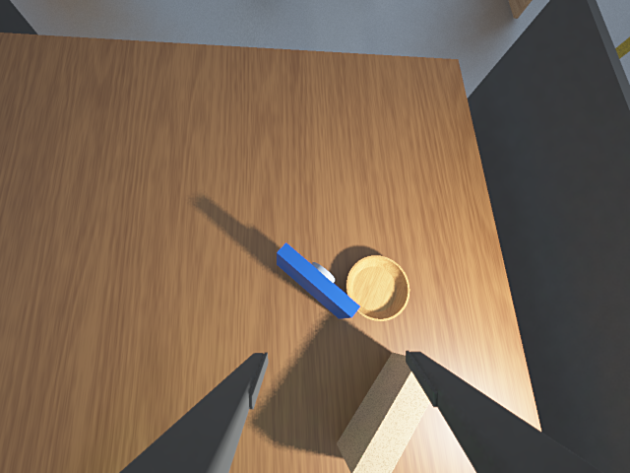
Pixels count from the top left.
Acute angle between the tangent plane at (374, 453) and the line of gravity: 90 deg
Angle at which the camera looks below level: 73 deg
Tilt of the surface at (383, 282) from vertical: 90 deg
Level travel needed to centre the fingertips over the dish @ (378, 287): 16.8 cm
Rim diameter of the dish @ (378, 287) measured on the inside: 11.0 cm
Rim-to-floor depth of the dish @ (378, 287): 2.0 cm
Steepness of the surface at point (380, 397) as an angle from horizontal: 90 deg
